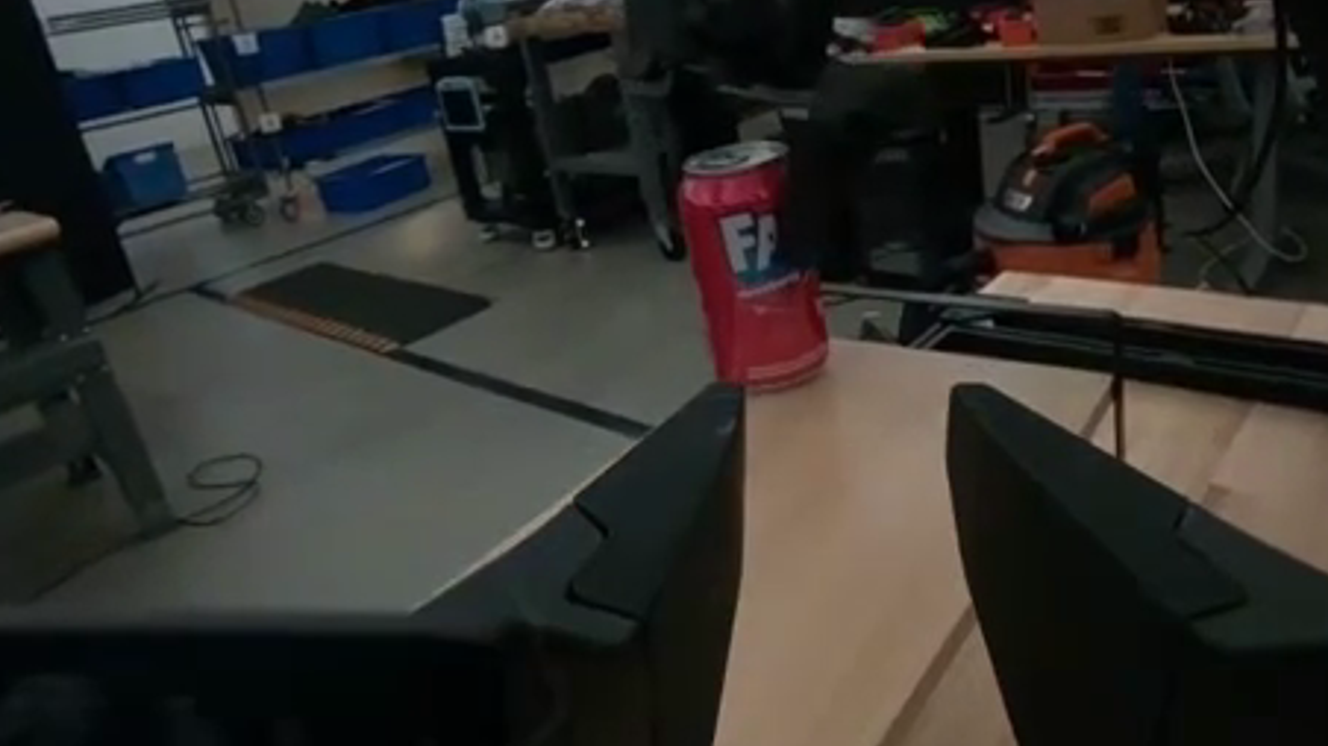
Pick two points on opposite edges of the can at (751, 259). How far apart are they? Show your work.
Physical size ≈ 12.5 cm
Edge pixels: (724, 149), (782, 386)
Apparent size = sqrt((782 - 724)^2 + (386 - 149)^2) = 244 px
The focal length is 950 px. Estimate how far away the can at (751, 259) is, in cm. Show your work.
Depth = focal length * physical size / apparent size = 950 * 12.5 / 244 = 48.7 cm
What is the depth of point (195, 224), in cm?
552.9
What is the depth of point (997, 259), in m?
2.43
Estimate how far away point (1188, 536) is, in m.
0.07
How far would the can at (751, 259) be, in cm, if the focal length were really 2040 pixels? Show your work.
Depth = focal length * physical size / apparent size = 2040 * 12.5 / 244 = 104.5 cm
